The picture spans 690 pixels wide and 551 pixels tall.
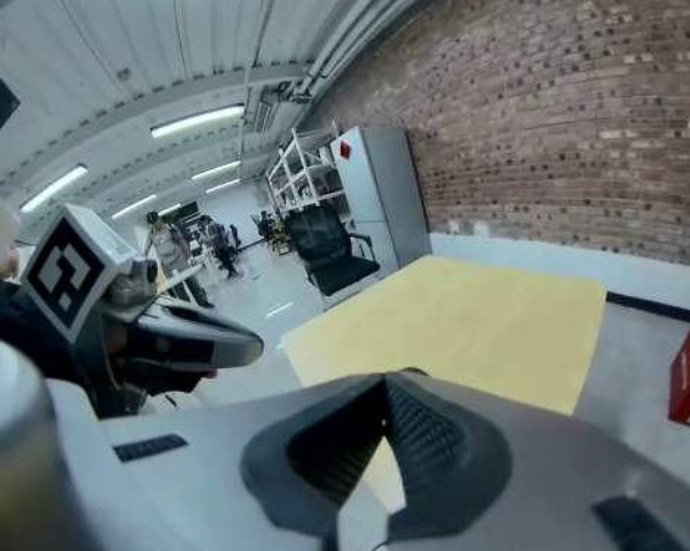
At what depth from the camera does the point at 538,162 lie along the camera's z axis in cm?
98.7

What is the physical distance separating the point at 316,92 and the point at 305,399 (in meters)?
3.474

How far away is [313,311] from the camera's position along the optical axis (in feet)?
7.425

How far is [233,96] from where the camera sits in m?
2.492

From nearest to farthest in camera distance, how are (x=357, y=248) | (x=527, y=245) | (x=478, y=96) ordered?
1. (x=478, y=96)
2. (x=527, y=245)
3. (x=357, y=248)

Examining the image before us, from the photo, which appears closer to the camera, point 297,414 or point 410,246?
point 297,414

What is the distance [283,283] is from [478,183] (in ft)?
9.350

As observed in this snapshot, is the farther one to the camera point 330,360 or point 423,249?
point 423,249

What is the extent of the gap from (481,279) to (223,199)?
567.1 centimetres

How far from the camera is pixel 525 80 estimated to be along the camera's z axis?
0.782 m

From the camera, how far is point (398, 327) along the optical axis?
0.476 metres

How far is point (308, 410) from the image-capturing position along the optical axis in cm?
7.2

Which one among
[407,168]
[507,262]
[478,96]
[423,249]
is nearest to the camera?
[478,96]

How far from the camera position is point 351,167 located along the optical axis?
1861mm

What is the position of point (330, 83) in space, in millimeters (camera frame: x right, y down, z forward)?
(-289, -2527, 2398)

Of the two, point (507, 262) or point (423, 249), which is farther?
point (423, 249)

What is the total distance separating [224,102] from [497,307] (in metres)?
3.911

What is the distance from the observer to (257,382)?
5.117 ft

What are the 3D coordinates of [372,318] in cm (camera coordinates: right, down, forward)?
(6.6, 10.8, 54.5)

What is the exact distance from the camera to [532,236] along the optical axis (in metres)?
1.250

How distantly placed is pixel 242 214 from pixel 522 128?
549.4 centimetres

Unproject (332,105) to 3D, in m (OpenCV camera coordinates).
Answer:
(-0.256, -2.323, 2.616)

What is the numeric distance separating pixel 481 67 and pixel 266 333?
2845mm
